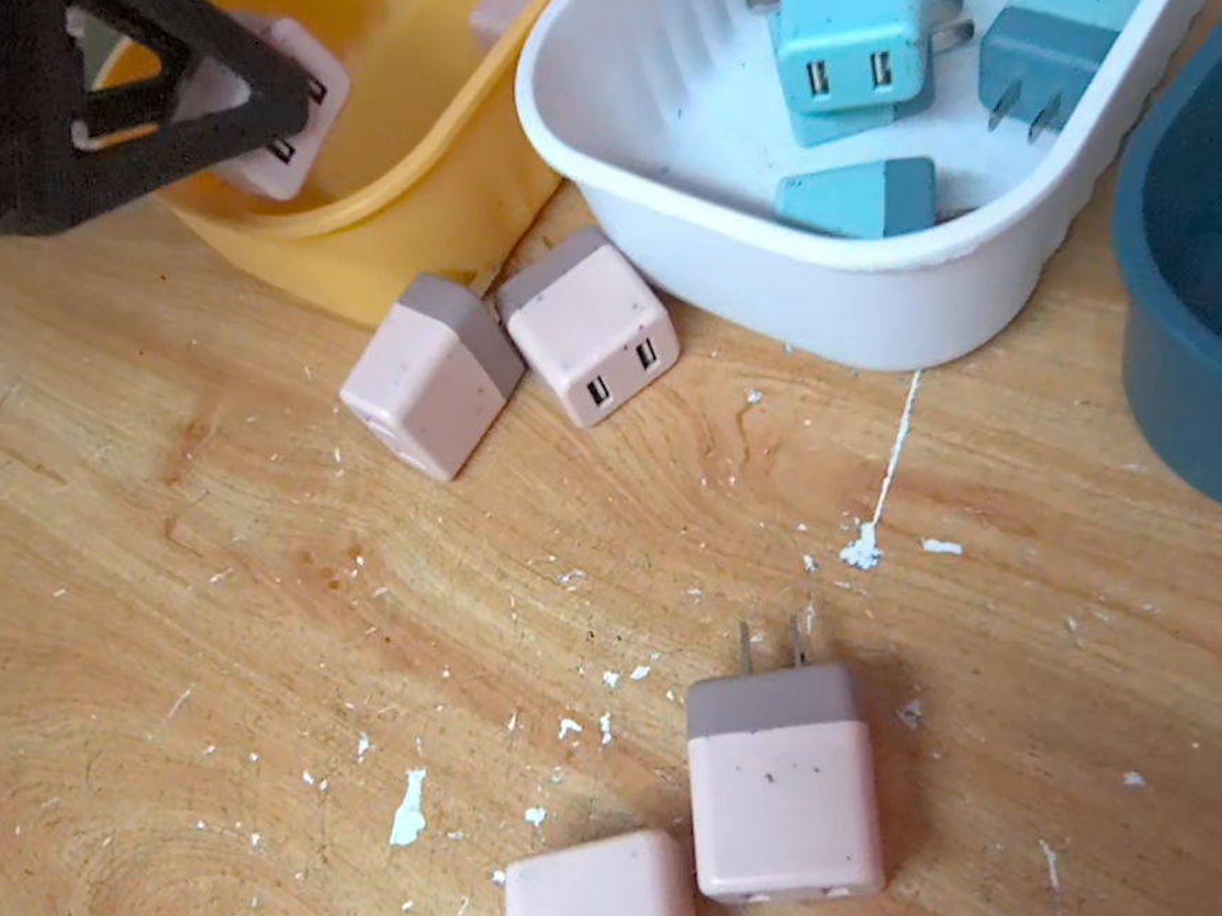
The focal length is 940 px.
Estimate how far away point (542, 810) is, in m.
0.249
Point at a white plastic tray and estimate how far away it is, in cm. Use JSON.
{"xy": [647, 69], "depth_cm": 31.7}
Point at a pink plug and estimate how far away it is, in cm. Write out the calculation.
Location: (432, 377)
Edge pixels: (389, 445), (482, 305)
Size in pixels = √((482 - 389)² + (445 - 305)²) = 168 px
Physical size ≈ 4.8 cm
Distance = focal length · physical size / size in pixels = 940 · 4.8 / 168 = 26.9 cm
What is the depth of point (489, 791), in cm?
25.6
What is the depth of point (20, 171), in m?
0.192
